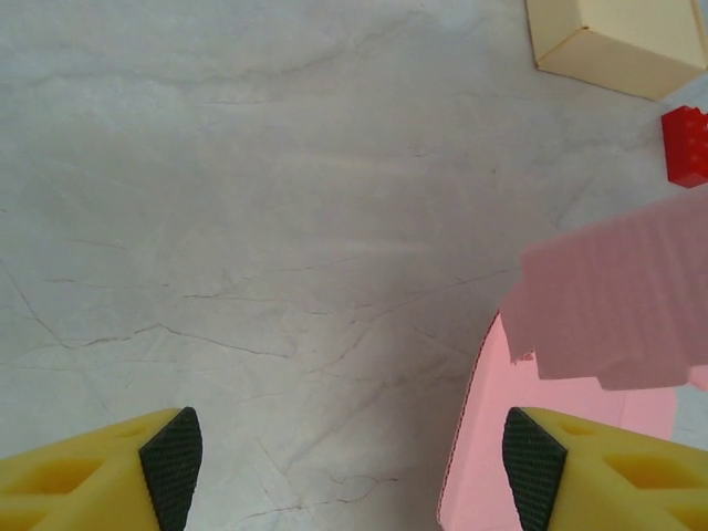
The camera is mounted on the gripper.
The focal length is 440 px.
> What's the camera depth reading for the tan box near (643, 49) in cm?
Roughly 31.2 centimetres
> How far should the fingers shift up or down, in the wrist frame, to be in line with the tan box in cm?
Up: 7.8 centimetres
> How far do I need to slide sideways to line up with the tan box in cm?
Right: 21.4 centimetres
